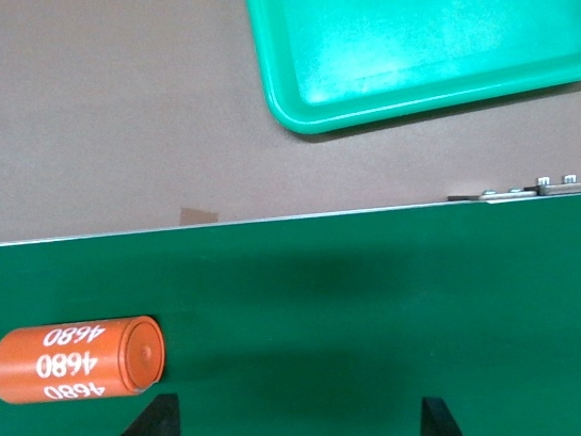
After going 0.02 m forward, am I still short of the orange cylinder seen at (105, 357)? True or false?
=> True.
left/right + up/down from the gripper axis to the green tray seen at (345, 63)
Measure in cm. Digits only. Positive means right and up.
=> (+2.3, +18.1)
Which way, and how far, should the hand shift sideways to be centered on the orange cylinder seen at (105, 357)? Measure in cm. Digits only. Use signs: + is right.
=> -10.9
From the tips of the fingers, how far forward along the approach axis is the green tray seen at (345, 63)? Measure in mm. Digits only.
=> 148
